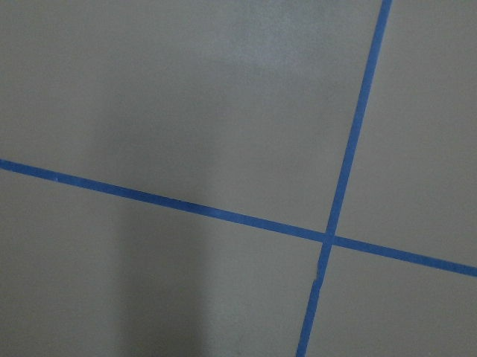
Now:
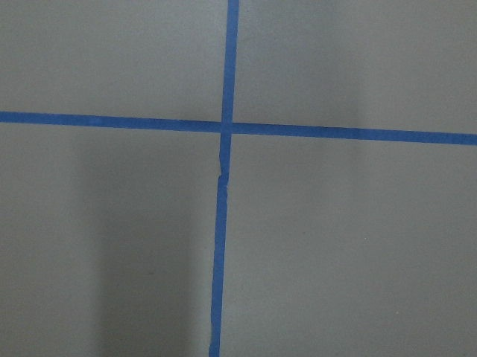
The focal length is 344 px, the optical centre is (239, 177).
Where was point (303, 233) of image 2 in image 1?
[376, 340]
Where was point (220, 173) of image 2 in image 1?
[314, 276]
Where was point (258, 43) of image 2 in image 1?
[367, 170]
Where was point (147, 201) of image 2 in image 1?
[246, 289]
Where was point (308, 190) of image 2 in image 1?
[387, 303]
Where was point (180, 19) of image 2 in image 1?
[304, 138]
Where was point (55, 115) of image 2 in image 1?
[180, 200]
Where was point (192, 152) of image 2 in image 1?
[293, 253]
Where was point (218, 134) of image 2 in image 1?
[321, 243]
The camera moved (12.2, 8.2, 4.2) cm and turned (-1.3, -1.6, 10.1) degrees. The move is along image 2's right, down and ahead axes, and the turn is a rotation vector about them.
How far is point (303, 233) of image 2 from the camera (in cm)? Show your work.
Same point in image 1: (376, 340)
Lens distortion: small
Without the rotation = (376, 340) rotated by (1.3, 1.6, -10.1) degrees = (412, 305)
Parallax in x = 412 - 303 = 109 px
Pixels from centre = 412 - 239 = 173 px
Depth = (focal length * move right - pixels from centre * move ahead) / parallax = (344 * 12.2 - 173 * 4.2) / 109 = (4196.8 - 726.6) / 109 = 3470.2 / 109 = 31.8 cm
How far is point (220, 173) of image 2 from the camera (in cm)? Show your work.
Same point in image 1: (314, 276)
Lens distortion: small
Without the rotation = (314, 276) rotated by (1.3, 1.6, -10.1) degrees = (339, 253)
Parallax in x = 339 - 220 = 119 px
Pixels from centre = 339 - 239 = 100 px
Depth = (focal length * move right - pixels from centre * move ahead) / parallax = (344 * 12.2 - 100 * 4.2) / 119 = (4196.8 - 420) / 119 = 3776.8 / 119 = 31.7 cm
